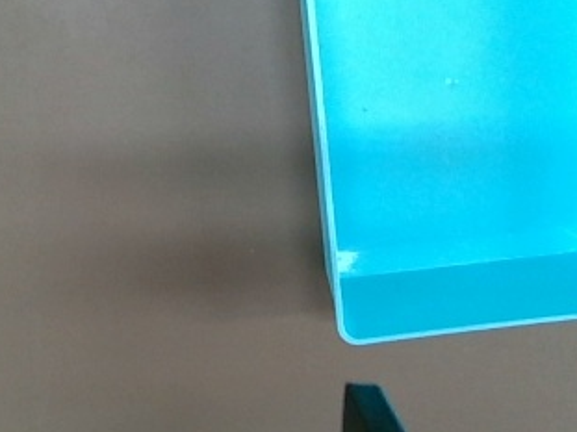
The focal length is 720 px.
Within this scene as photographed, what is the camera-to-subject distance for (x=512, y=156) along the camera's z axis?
0.595m

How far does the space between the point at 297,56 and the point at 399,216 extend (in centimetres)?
15.3

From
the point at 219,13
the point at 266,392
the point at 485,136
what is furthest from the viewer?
the point at 266,392

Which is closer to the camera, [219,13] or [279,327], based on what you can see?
[219,13]

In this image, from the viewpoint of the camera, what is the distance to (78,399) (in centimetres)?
61.2

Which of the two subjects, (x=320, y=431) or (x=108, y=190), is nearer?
(x=108, y=190)

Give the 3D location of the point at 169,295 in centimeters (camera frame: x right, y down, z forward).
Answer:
(-9.9, 6.6, 59.7)

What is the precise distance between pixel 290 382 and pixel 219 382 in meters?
0.059

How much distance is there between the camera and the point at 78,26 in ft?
1.743

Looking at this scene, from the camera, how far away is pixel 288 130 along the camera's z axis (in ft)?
1.875

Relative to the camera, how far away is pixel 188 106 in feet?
1.829

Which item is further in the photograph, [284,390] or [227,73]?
[284,390]

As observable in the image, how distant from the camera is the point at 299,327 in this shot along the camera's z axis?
0.616 metres

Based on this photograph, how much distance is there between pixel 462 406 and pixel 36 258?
14.95 inches

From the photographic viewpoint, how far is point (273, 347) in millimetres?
618

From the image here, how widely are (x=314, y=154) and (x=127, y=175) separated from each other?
0.494ft

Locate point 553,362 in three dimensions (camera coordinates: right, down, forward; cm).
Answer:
(21.8, 12.0, 64.9)

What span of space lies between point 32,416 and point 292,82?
1.177 feet

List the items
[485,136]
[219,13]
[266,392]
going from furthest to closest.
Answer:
1. [266,392]
2. [485,136]
3. [219,13]

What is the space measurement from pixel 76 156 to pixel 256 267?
172mm

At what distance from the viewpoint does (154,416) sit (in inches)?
24.53

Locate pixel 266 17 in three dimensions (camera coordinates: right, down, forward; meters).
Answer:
(-0.017, -0.153, 0.547)

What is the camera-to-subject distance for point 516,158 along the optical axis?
0.596m
